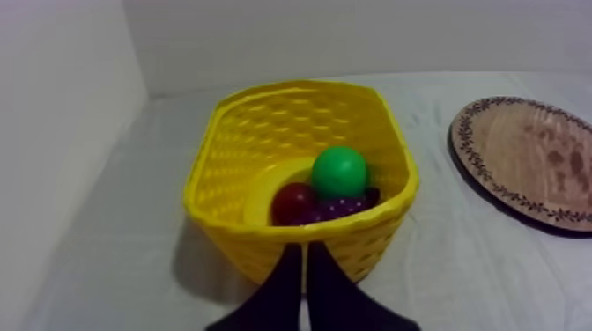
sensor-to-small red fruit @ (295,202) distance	32.8cm
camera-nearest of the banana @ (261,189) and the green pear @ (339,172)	The green pear
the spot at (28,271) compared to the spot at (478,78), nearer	The spot at (28,271)
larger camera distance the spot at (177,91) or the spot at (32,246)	The spot at (177,91)
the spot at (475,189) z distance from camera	36.0cm
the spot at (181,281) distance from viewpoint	31.6cm
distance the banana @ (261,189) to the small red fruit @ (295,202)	8.1cm
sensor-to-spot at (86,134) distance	46.4cm
